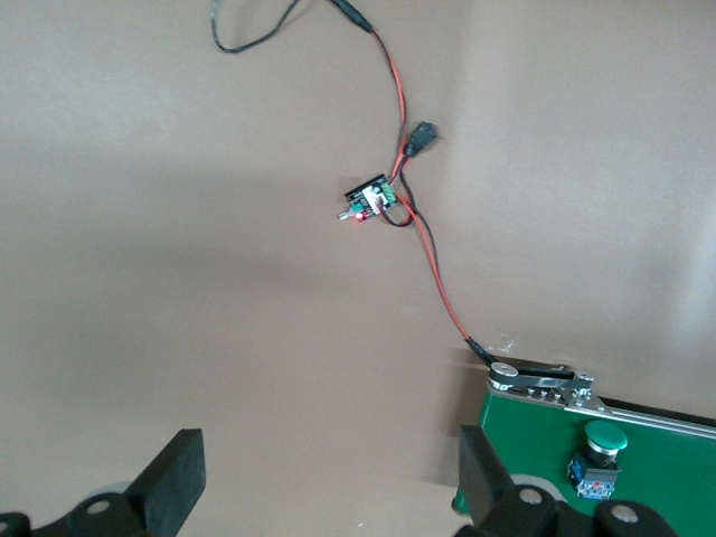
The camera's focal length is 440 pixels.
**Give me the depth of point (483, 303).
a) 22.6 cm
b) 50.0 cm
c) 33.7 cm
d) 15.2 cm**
b)

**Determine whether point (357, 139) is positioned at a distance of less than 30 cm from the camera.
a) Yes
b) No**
b)

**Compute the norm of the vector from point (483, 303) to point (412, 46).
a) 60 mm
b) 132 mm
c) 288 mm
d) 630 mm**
c)

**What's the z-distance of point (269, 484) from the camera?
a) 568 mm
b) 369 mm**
a)

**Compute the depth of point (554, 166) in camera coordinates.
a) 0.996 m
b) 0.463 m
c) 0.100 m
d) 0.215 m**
b)

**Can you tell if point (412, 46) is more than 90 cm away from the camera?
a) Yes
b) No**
b)

